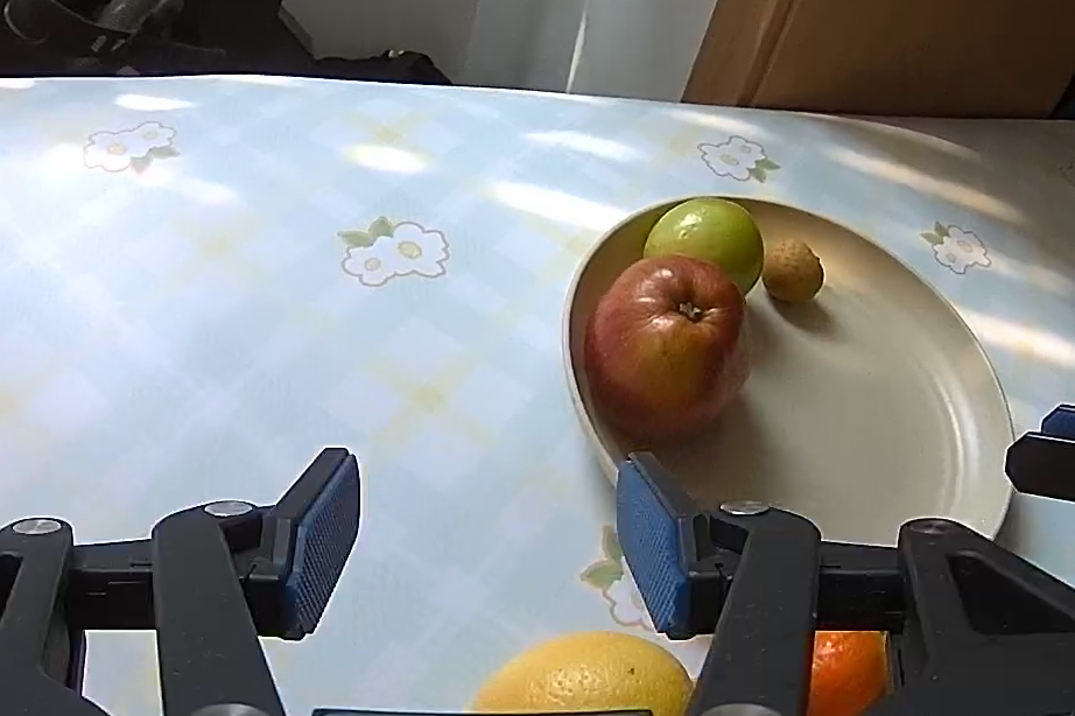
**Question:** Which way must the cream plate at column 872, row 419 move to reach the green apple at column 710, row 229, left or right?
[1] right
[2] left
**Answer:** [2]

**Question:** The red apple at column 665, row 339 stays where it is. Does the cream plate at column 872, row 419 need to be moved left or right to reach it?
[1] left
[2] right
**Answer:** [1]

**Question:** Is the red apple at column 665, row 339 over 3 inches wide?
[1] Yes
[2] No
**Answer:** [2]

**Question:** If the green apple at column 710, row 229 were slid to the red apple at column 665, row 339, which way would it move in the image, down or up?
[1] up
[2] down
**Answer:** [2]

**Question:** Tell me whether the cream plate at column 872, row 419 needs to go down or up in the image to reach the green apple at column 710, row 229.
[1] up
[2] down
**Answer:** [1]

